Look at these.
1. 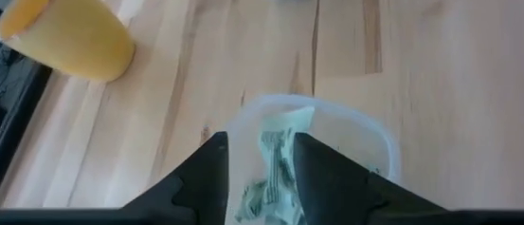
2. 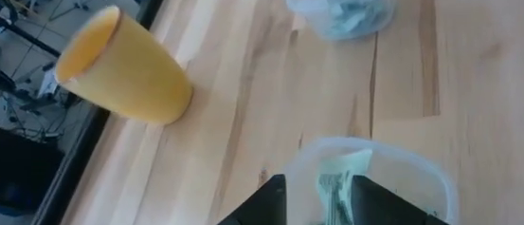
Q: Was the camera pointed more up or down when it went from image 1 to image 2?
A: up
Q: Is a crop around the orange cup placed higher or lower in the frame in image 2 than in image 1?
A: lower
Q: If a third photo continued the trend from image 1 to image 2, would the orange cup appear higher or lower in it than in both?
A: lower
